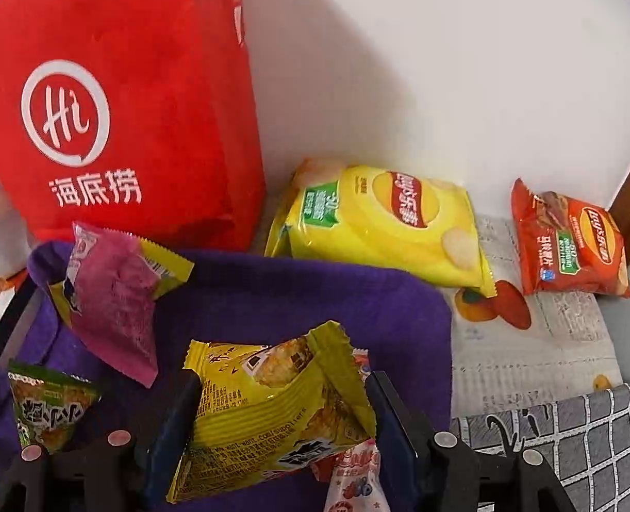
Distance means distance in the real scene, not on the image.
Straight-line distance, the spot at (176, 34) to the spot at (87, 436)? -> ~24.3 cm.
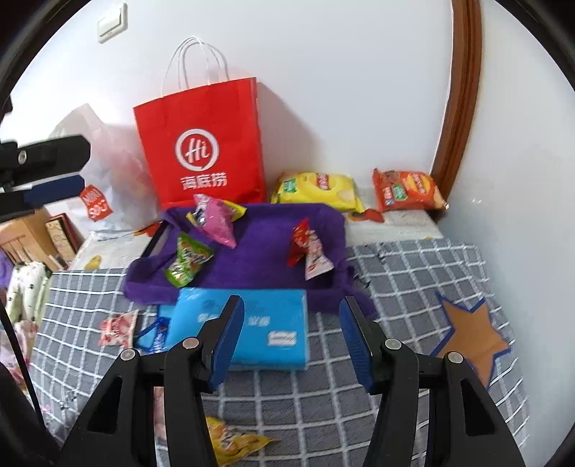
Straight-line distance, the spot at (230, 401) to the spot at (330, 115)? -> ~52.7 cm.
